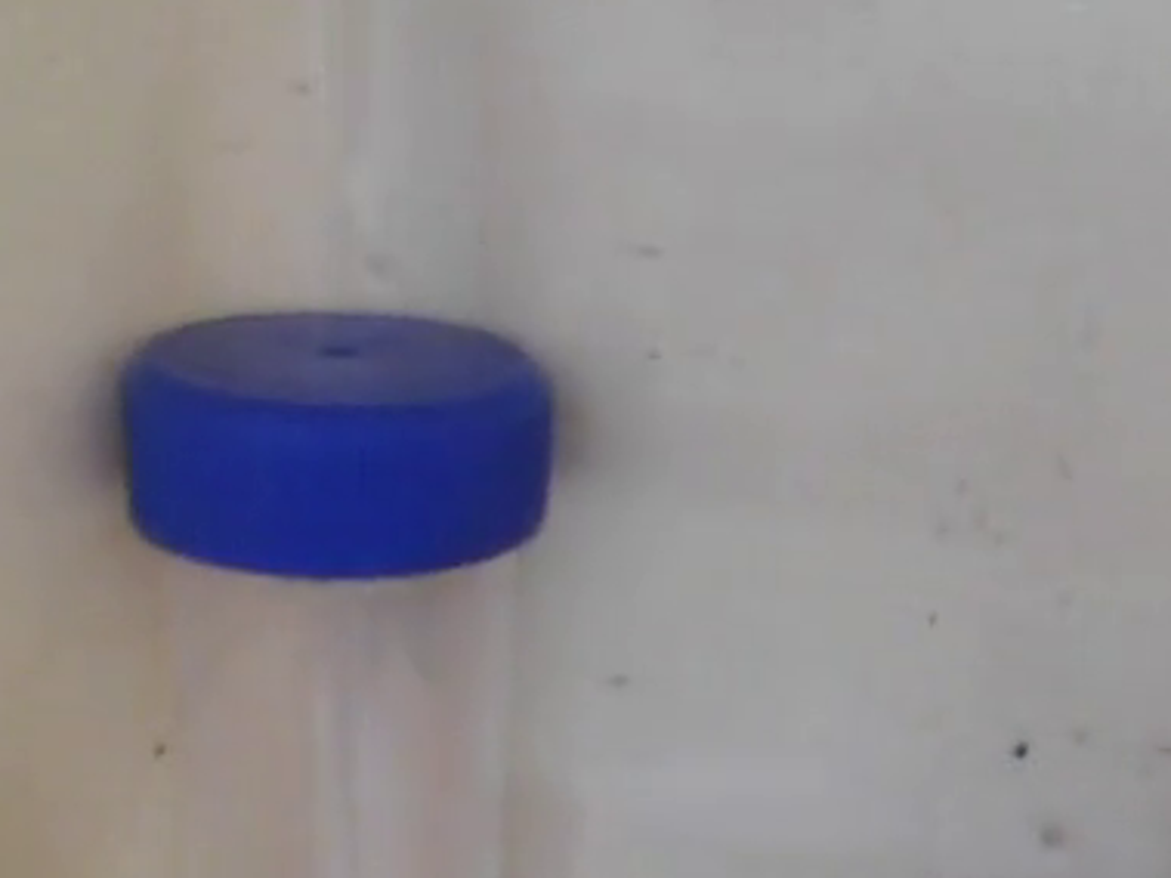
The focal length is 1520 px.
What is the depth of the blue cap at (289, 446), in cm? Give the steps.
Actual span ≈ 3.3 cm
Opposite edges: (125, 446), (551, 446)
Span in the image = 551 - 125 = 426 px
Distance = focal length · actual span / span in the image = 1520 · 3.3 / 426 = 11.8 cm
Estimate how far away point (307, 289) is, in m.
0.137
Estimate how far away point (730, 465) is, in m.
0.131
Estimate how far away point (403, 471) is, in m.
0.113
